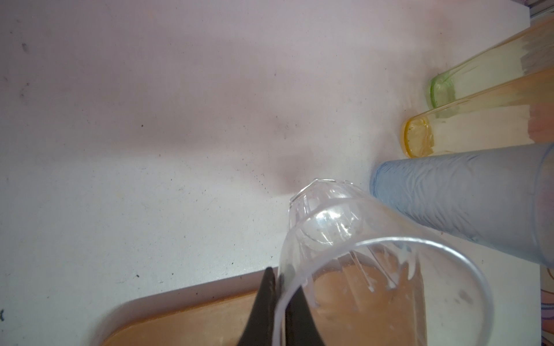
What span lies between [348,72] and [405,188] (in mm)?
145

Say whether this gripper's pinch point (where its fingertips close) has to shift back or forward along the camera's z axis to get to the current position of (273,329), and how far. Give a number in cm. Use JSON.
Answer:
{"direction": "back", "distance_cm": 3.4}

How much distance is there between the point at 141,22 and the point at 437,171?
0.292 m

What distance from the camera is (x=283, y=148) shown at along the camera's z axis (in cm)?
21.2

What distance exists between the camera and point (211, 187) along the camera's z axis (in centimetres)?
18.7

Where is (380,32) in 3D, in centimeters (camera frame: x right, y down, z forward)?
(13.7, -17.3, 26.0)

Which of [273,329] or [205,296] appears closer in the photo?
[273,329]

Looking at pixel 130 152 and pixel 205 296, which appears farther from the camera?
pixel 205 296

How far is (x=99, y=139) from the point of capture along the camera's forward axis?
0.157 metres

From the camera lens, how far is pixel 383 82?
26.3 cm

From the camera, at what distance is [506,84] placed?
0.591 ft

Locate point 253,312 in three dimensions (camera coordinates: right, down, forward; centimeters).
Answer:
(-0.9, 4.6, 6.7)

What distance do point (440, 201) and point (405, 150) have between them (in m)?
0.119

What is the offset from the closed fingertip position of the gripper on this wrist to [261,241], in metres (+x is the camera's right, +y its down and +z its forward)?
(-0.017, 0.019, 0.110)

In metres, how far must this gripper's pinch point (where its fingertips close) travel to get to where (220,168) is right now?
0.122

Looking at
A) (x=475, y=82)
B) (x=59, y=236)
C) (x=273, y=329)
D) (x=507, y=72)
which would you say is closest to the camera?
(x=273, y=329)

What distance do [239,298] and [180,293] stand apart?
0.055 metres

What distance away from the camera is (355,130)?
0.808 feet

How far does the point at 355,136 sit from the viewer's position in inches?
9.70

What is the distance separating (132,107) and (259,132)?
112mm

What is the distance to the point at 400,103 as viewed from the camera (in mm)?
274

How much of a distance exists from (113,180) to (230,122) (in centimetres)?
10.7

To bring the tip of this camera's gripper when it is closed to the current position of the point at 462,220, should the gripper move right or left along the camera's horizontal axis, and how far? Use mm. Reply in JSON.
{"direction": "right", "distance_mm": 152}

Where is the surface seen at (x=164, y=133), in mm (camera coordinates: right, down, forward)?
(-102, -31, 173)

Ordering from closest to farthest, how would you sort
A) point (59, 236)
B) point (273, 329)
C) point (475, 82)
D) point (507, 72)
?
1. point (273, 329)
2. point (59, 236)
3. point (507, 72)
4. point (475, 82)

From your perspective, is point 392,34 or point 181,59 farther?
point 392,34

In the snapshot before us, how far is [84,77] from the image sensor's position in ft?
0.504
